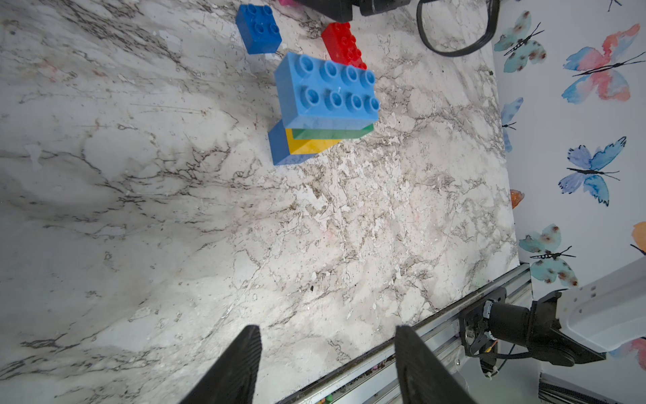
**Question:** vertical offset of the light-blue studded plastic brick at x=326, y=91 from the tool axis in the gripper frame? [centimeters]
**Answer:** 8.4 cm up.

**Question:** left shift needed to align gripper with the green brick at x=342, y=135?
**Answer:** No

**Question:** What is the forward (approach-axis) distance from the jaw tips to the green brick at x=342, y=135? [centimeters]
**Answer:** 11.2 cm forward.

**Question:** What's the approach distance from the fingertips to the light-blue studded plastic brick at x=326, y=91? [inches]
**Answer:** Approximately 3.2 in.

